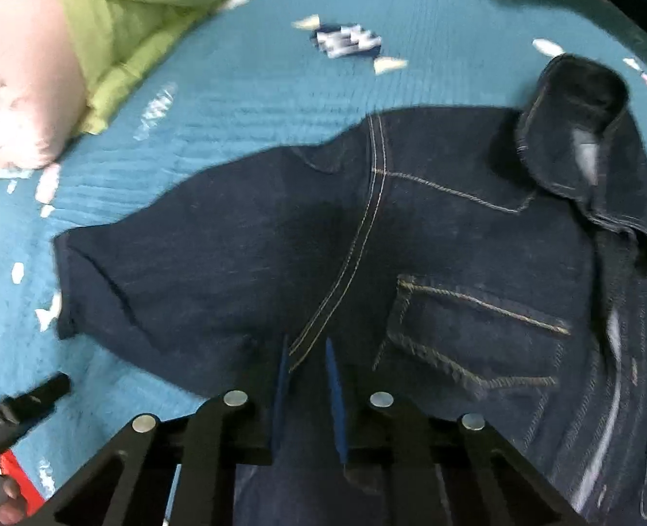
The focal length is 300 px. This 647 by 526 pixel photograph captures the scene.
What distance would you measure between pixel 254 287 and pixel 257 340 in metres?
0.036

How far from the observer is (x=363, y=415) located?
0.246 feet

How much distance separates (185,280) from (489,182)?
239 mm

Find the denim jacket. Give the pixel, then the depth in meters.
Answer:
(449, 252), 0.181 meters

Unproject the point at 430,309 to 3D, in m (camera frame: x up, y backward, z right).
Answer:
(-0.027, -0.171, 0.064)

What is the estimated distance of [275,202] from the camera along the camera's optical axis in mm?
218

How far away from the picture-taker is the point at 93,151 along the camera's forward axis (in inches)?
13.44

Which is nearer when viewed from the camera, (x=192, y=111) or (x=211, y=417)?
(x=211, y=417)

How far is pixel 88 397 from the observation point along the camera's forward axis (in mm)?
216

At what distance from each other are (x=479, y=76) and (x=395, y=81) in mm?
85

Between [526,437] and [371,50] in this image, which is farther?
[371,50]

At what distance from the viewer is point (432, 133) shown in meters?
0.207

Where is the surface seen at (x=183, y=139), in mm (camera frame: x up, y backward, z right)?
(134, -278, -147)

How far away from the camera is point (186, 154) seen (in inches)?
10.47

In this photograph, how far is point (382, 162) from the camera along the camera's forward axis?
0.690 ft

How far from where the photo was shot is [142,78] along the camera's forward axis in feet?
1.175

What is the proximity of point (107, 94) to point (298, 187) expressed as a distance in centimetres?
39.6

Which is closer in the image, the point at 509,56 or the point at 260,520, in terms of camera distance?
the point at 260,520
